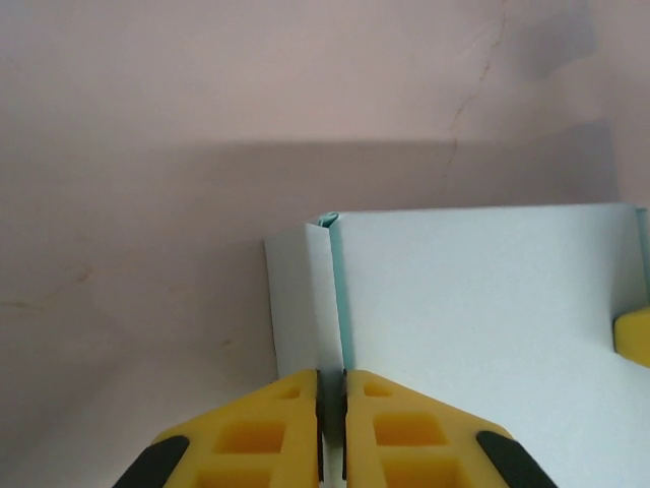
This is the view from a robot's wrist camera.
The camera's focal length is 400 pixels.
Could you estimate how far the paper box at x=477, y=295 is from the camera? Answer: 4.7 inches
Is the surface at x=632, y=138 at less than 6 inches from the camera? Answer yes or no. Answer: no
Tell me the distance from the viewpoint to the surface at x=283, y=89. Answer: 5.5 inches
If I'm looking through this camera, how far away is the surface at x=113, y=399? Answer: 3.9 inches
